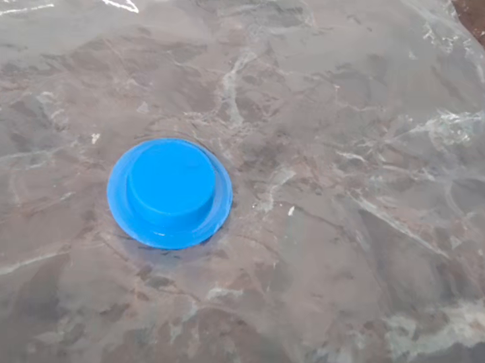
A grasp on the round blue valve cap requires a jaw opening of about 53 mm.
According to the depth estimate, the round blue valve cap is 185 mm from the camera.
